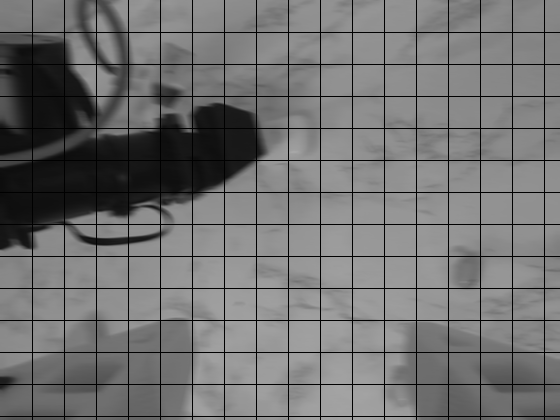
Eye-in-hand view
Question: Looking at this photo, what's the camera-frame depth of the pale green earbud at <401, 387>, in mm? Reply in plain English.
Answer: Its depth is about 284 millimeters.

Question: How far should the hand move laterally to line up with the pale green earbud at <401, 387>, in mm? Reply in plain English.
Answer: Estimate: 75 millimeters right.

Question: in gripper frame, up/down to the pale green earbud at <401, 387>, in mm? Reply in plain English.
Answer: The pale green earbud at <401, 387> is 182 millimeters down.

